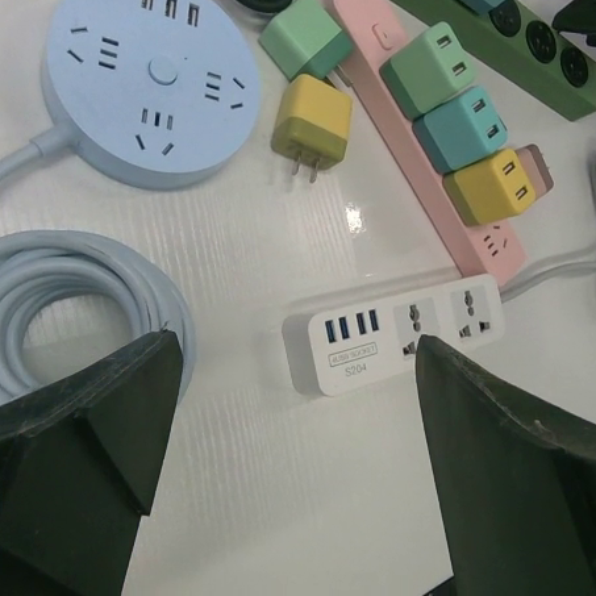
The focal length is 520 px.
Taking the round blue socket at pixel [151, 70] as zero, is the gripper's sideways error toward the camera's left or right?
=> right
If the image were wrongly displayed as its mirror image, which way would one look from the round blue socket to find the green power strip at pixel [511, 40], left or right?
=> left
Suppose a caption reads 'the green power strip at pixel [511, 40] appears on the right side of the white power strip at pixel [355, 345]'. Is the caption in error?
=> no
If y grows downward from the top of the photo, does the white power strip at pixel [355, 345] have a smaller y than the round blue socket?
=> no
